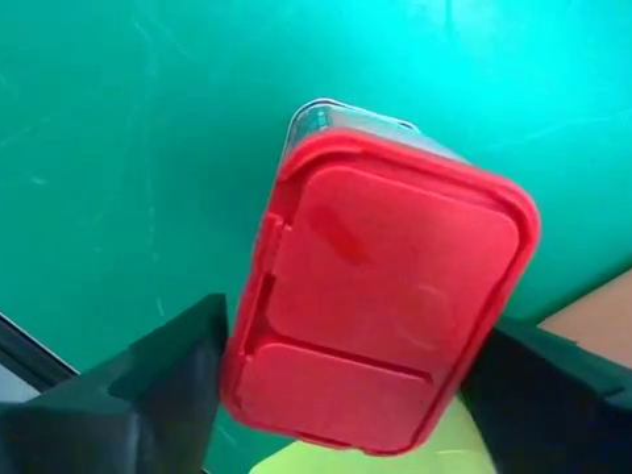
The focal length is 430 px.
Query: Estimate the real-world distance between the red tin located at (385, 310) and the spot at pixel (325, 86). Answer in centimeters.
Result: Approx. 8.9 cm
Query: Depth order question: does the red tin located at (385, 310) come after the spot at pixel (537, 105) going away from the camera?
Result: No
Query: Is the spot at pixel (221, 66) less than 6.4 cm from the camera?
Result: No
